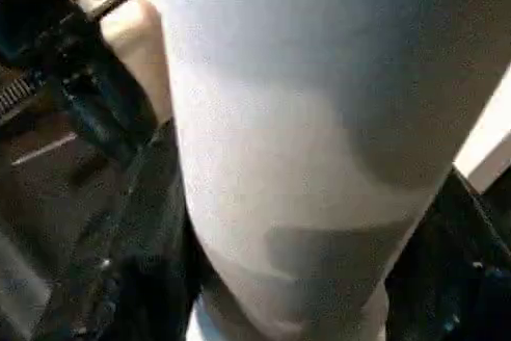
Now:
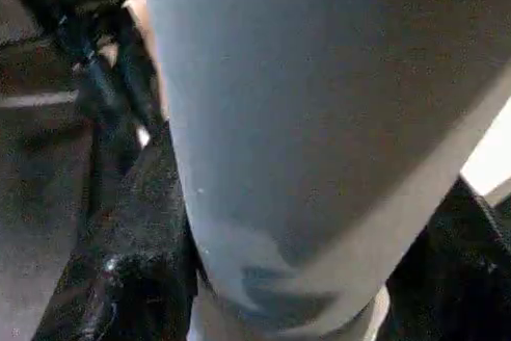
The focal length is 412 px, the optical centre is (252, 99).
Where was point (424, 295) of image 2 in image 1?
on the gripper
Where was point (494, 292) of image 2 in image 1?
on the gripper
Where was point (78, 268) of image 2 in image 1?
on the gripper
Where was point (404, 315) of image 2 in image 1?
on the gripper
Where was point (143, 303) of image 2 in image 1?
on the gripper
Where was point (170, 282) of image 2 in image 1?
on the gripper
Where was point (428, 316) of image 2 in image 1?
on the gripper
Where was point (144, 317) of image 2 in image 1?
on the gripper
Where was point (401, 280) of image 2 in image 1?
on the gripper
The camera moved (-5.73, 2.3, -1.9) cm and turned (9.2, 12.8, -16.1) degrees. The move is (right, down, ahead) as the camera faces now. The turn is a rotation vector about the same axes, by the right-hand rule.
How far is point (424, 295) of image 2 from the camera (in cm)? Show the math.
Match in image 1: it moves with the camera, so can't triangulate
Depth by eye ≈ 7.2 cm
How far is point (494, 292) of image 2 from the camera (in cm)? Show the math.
Match in image 1: it moves with the camera, so can't triangulate
Depth by eye ≈ 6.1 cm
